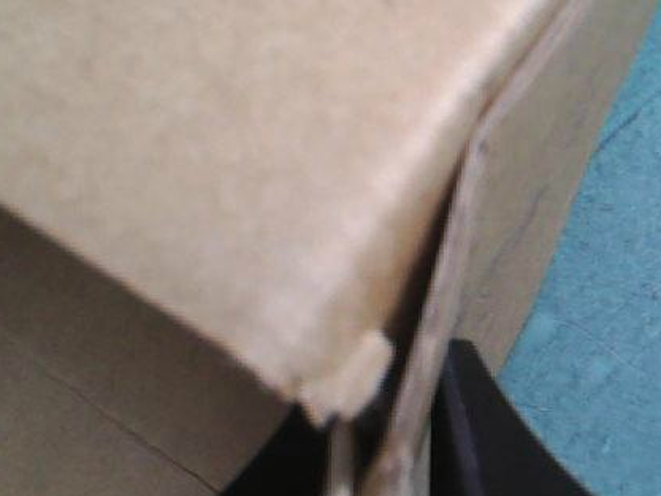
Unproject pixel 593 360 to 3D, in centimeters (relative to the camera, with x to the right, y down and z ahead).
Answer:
(8.2, 3.5, 24.4)

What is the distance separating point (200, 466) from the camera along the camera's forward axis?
228 millimetres

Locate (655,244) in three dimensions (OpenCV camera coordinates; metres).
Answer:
(0.108, -0.001, 0.254)

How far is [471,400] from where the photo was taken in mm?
98

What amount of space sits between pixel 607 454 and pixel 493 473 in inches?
6.65

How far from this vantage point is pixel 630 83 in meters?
0.277

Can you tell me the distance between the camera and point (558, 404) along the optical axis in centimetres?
24.0

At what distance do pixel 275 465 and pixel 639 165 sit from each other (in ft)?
0.714

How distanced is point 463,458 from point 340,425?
0.015m

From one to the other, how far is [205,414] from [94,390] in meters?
0.030

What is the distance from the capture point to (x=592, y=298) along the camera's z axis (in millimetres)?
251

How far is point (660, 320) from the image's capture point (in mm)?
246

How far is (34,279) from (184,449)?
6.2cm

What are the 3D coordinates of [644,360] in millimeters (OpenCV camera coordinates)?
(98, 35, 242)

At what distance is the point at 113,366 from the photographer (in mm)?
223

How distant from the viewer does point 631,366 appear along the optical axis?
0.242m

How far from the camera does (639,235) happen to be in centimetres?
25.6

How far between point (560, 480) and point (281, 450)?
30 mm
